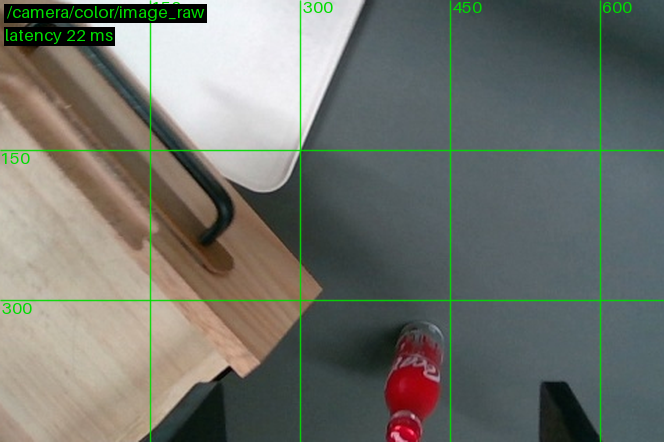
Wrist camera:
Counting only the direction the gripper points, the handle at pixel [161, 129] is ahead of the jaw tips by 16.8 centimetres.
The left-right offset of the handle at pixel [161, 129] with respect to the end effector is 13.6 centimetres left.
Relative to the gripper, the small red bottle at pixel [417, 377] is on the right.
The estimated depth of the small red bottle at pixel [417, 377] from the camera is 49.8 centimetres.
